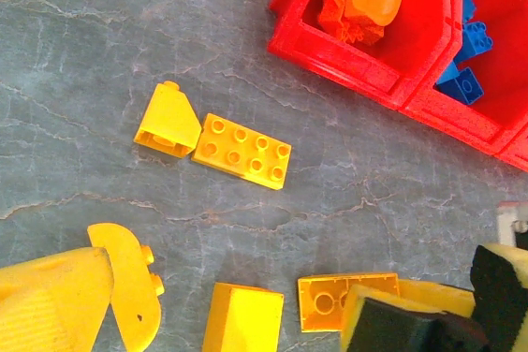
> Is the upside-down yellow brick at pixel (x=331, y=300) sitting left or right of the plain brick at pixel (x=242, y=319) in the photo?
Right
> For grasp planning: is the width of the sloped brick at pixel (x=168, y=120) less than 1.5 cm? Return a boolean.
False
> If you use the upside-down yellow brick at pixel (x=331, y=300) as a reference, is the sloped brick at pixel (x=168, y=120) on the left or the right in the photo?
Left
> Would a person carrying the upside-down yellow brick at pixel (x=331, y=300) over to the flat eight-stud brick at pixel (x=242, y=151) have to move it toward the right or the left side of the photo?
Left
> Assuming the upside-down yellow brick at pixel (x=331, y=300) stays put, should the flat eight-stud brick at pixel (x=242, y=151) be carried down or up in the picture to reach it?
Down
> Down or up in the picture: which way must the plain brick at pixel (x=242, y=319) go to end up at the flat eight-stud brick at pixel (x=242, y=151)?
Up
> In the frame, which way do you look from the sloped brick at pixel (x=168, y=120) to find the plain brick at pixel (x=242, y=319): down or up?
Down
